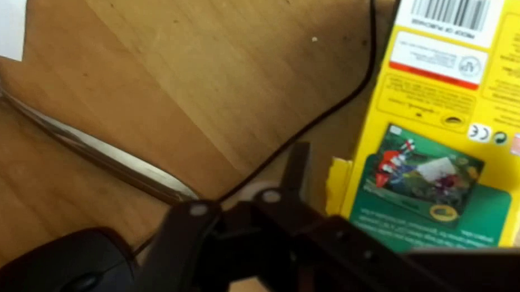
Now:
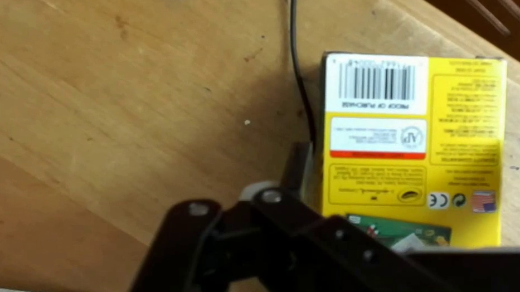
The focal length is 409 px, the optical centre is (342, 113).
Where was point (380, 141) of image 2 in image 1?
[439, 63]
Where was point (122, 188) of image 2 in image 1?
[191, 72]
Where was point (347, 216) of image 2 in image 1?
[388, 126]
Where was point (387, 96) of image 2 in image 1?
[456, 22]
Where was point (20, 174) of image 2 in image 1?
[112, 38]
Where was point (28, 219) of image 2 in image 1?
[108, 78]
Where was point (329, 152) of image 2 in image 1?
[388, 63]
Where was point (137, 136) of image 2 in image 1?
[216, 28]
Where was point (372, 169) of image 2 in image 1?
[424, 87]
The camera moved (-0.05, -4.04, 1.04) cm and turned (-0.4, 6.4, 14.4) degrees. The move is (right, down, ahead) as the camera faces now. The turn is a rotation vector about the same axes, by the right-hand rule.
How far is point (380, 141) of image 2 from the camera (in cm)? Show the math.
Same point in image 1: (439, 63)
Lens distortion: small
With the camera's turn undone = (439, 63) rotated by (0.4, -6.4, -14.4) degrees = (377, 45)
Parallax in y = 45 − 141 = -96 px
Pixels from centre = 45 − 113 = -68 px
Depth = (focal length × move down − pixels from centre × move ahead) ÷ parallax = (409 × (-4.04) − (-68) × 1.04) ÷ (-96) = (-1652.36 − (-70.72)) ÷ (-96) = -1581.64 ÷ (-96) = 16.5 cm
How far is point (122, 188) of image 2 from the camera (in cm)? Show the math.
Same point in image 1: (191, 72)
Lens distortion: small
With the camera's turn undone = (191, 72) rotated by (0.4, -6.4, -14.4) degrees = (131, 114)
Parallax in y = 114 − 188 = -74 px
Pixels from centre = 114 − 113 = 1 px
Depth = (focal length × move down − pixels from centre × move ahead) ÷ parallax = (409 × (-4.04) − 1 × 1.04) ÷ (-74) = (-1652.36 − 1.04) ÷ (-74) = -1653.4 ÷ (-74) = 22.3 cm
